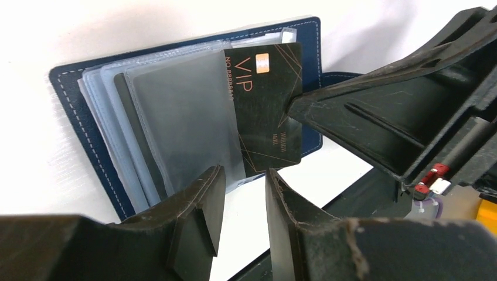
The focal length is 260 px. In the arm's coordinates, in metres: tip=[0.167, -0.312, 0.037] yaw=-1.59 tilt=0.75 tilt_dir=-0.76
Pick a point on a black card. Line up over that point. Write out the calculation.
Black card: pixel (264, 67)
Going straight down, the gripper lands at: (229, 160)
Gap right in the picture: about 0.022 m
Gap up in the picture: about 0.057 m
Picture right, in the arm's axes = (cos(yaw), sin(yaw)) = (cos(-1.59), sin(-1.59)) = (-0.019, -1.000)
Picture up, in the arm's axes = (-sin(yaw), cos(yaw)) = (1.000, -0.019)
Move = gap right * picture right + gap up * picture up = 0.022 * (-0.019, -1.000) + 0.057 * (1.000, -0.019) = (0.057, -0.023) m
New position = tip + move = (0.167, -0.312) + (0.057, -0.023) = (0.224, -0.335) m
Distance to move = sqrt(0.057^2 + (-0.023)^2) = 0.061 m
Lined up to begin with (within 0.02 m)? 0.061 >= 0.02, so no
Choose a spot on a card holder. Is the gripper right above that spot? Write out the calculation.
Card holder: pixel (66, 73)
Going straight down, the gripper lands at: (229, 160)
Gap right in the picture: about -0.076 m
Gap up in the picture: about 0.059 m
Picture right, in the arm's axes = (cos(yaw), sin(yaw)) = (cos(-1.59), sin(-1.59)) = (-0.019, -1.000)
Picture up, in the arm's axes = (-sin(yaw), cos(yaw)) = (1.000, -0.019)
Move = gap right * picture right + gap up * picture up = -0.076 * (-0.019, -1.000) + 0.059 * (1.000, -0.019) = (0.060, 0.075) m
New position = tip + move = (0.167, -0.312) + (0.060, 0.075) = (0.227, -0.237) m
Distance to move = sqrt(0.060^2 + 0.075^2) = 0.096 m
Lined up (within 0.02 m)? 0.096 >= 0.02, so no
